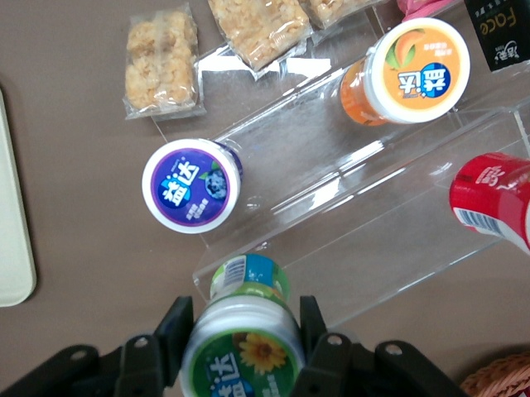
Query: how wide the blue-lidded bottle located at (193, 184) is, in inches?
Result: roughly 2.2 inches
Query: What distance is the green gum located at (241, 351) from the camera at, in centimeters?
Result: roughly 12.9 centimeters
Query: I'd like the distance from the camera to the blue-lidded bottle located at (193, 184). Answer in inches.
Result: roughly 7.1 inches
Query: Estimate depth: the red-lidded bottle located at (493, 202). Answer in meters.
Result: roughly 0.163 meters
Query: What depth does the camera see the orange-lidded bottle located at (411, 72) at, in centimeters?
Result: roughly 17.2 centimeters
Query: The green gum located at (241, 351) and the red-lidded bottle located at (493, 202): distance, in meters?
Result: roughly 0.145 meters
